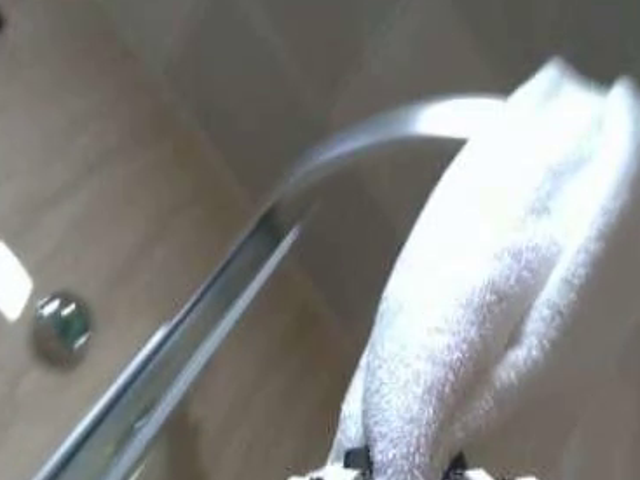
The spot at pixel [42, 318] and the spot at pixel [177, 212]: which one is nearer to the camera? The spot at pixel [42, 318].
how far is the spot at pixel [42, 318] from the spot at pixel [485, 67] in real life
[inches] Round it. About 32 inches.
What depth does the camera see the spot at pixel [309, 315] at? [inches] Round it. About 52 inches.
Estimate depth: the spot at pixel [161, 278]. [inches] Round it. About 44 inches.
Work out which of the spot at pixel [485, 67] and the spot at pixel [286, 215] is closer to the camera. The spot at pixel [286, 215].
